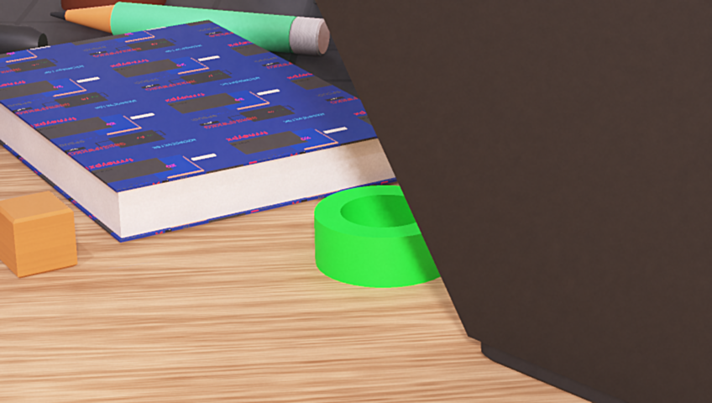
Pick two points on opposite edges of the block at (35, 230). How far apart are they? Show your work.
Real span: about 3.0 cm
Edge pixels: (33, 194), (39, 273)
Apparent span = sqrt((39 - 33)^2 + (273 - 194)^2) = 79 px
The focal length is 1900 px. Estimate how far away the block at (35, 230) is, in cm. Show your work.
Distance from the camera = focal length * real span / apparent span = 1900 * 3.0 / 79 = 72.2 cm
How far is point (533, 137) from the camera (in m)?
0.497
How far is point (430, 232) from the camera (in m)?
0.576
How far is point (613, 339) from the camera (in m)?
0.544
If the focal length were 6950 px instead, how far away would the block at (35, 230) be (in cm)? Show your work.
Distance from the camera = focal length * real span / apparent span = 6950 * 3.0 / 79 = 263.9 cm
